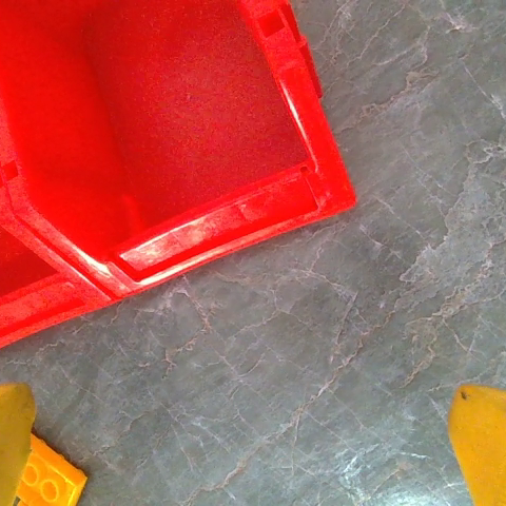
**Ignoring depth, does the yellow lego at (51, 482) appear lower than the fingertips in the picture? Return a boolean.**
true

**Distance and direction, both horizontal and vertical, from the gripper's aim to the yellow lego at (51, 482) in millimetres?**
111 millimetres left and 153 millimetres down

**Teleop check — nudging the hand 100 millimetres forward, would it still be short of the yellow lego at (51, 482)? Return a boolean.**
false

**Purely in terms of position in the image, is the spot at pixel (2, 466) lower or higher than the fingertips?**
lower

